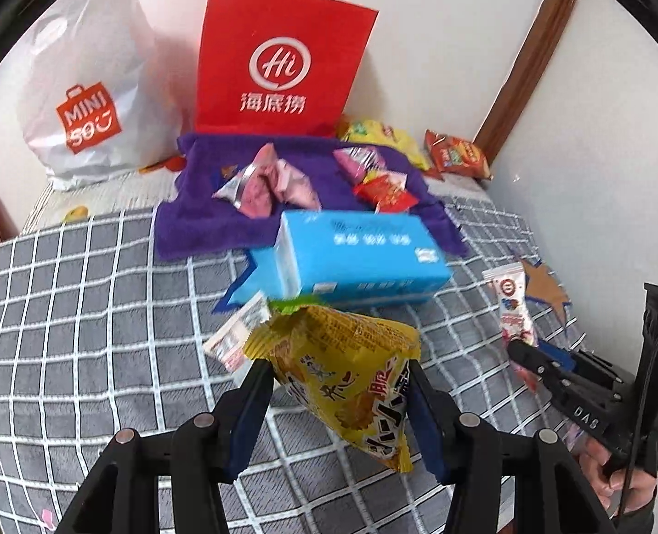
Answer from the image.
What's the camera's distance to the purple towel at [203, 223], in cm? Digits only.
25.0
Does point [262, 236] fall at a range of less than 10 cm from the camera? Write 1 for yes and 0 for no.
0
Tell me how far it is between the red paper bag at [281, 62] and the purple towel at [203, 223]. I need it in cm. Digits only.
26.3
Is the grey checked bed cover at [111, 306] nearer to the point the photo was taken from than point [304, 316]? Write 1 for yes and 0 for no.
0
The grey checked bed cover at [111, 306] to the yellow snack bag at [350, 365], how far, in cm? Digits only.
23.9
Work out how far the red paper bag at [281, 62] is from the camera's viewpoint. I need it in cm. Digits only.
32.0
